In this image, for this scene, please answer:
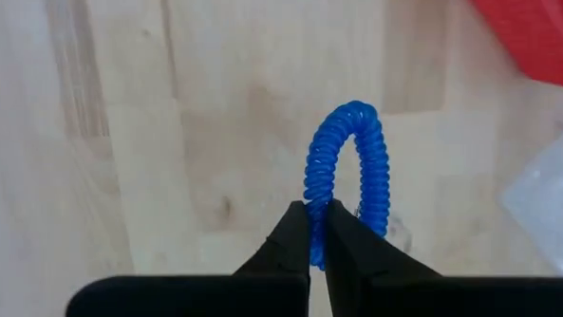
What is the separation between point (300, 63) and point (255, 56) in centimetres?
3.1

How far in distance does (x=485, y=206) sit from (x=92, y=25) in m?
0.317

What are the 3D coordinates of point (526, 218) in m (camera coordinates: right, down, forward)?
(0.209, 0.051, 0.257)

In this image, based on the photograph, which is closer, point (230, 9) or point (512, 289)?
point (512, 289)

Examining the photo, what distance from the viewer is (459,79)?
0.224 metres

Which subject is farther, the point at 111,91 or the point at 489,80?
the point at 489,80

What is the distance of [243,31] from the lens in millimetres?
201

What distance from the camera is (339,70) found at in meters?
0.214

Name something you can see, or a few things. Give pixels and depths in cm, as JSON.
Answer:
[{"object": "blue keychain", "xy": [347, 178], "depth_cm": 23.3}]

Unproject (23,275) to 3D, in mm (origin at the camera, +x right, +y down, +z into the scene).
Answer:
(-187, 85, 220)

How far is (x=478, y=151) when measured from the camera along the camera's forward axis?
0.239m

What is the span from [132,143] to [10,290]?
0.469 feet

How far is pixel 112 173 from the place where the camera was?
212mm

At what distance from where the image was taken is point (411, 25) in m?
0.212

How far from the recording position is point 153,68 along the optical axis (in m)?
0.200

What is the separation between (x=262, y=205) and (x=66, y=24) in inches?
6.76

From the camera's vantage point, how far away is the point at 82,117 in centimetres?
20.2

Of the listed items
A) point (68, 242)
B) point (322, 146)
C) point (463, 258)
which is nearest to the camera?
point (322, 146)
